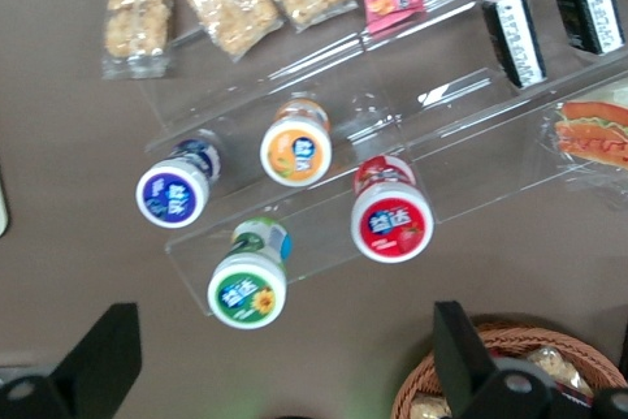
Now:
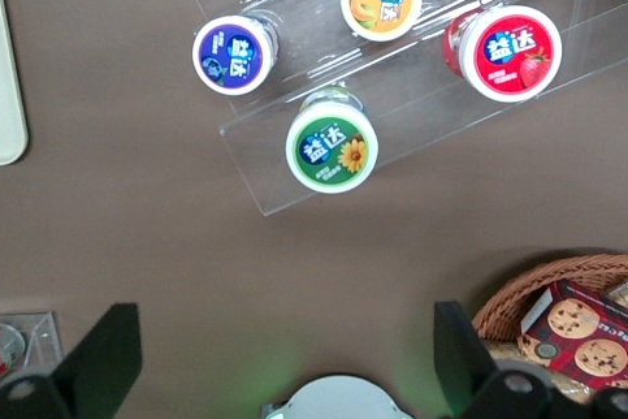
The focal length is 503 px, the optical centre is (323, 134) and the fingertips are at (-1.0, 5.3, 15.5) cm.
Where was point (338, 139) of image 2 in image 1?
[251, 289]
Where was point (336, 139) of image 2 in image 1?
[249, 289]
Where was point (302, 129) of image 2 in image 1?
[220, 281]
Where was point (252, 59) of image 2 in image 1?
[188, 199]
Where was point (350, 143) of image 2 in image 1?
[261, 292]
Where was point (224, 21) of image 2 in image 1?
[162, 170]
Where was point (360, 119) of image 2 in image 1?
[269, 272]
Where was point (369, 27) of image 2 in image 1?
[286, 176]
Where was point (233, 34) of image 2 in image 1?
[170, 181]
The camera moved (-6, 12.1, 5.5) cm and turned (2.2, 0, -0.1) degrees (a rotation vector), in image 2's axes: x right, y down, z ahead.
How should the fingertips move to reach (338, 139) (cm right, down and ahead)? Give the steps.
Match in image 1: (251, 289)
Lens distortion: small
Without the rotation = (251, 289) rotated by (-2.2, 0, 0.1) degrees = (250, 310)
Disparity in y = 310 - 139 = 171 px
Pixels from centre = 310 - 134 = 176 px
Depth = (focal length * move down - pixels from centre * move ahead) / disparity = (503 * 12.1 - 176 * 5.5) / 171 = (6086.3 - 968) / 171 = 5118.3 / 171 = 29.9 cm
Right of the camera = (x - centre x) * depth / focal length = (338 - 323) * 29.9 / 503 = 0.9 cm
Down from the camera = (y - centre y) * depth / focal length = (139 - 134) * 29.9 / 503 = 0.3 cm
Offset = (right, down, depth) - fingertips = (0.9, 0.3, 29.9) - (-1.0, 5.3, 15.5) = (1.9, -5.0, 14.4) cm
Would the fingertips close on that exact spot? no
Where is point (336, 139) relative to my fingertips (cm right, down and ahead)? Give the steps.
Match in image 1: (249, 289)
Lens distortion: small
Without the rotation = (249, 289) rotated by (-2.2, 0, 0.1) degrees = (248, 310)
Disparity in y = 310 - 139 = 171 px
Pixels from centre = 310 - 134 = 176 px
Depth = (focal length * move down - pixels from centre * move ahead) / disparity = (503 * 12.1 - 176 * 5.5) / 171 = (6086.3 - 968) / 171 = 5118.3 / 171 = 29.9 cm
Right of the camera = (x - centre x) * depth / focal length = (336 - 323) * 29.9 / 503 = 0.8 cm
Down from the camera = (y - centre y) * depth / focal length = (139 - 134) * 29.9 / 503 = 0.3 cm
Offset = (right, down, depth) - fingertips = (0.8, 0.3, 29.9) - (-1.0, 5.3, 15.5) = (1.8, -5.0, 14.4) cm
Would the fingertips close on that exact spot? no
